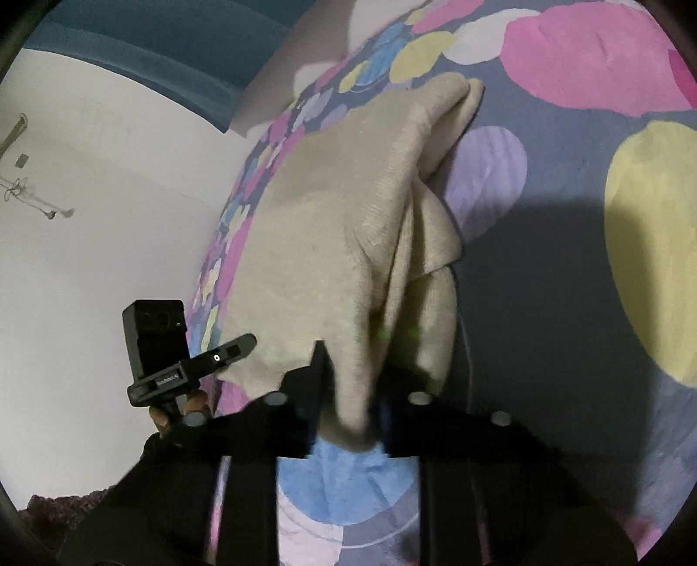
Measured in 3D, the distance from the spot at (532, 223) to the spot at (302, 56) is 28.5 inches.
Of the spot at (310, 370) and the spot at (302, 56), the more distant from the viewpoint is the spot at (302, 56).
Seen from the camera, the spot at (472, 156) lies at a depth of 4.8 inches.
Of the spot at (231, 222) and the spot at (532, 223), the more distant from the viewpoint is the spot at (231, 222).
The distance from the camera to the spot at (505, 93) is 4.5 inches.
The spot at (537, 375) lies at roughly 2.7 inches from the camera.
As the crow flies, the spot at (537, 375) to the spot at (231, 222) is 29.3 inches.
